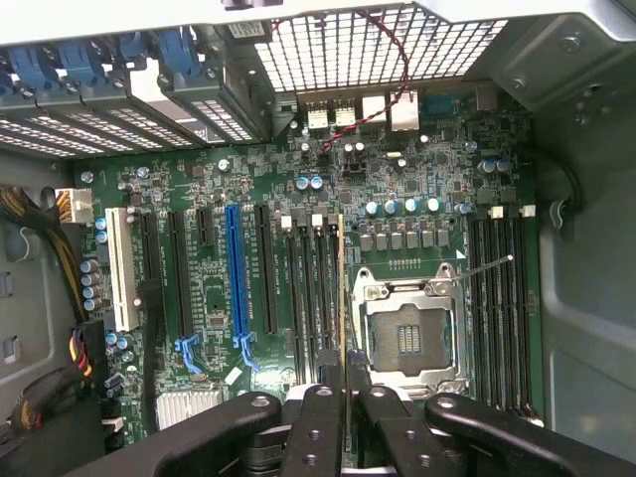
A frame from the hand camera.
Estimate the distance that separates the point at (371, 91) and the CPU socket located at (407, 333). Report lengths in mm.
163 millimeters
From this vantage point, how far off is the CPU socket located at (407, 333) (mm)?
273 millimeters
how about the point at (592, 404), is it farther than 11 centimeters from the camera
Yep
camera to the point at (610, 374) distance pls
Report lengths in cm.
20.8 centimeters
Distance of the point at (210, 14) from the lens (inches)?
4.9 inches
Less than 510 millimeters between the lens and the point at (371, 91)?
Yep
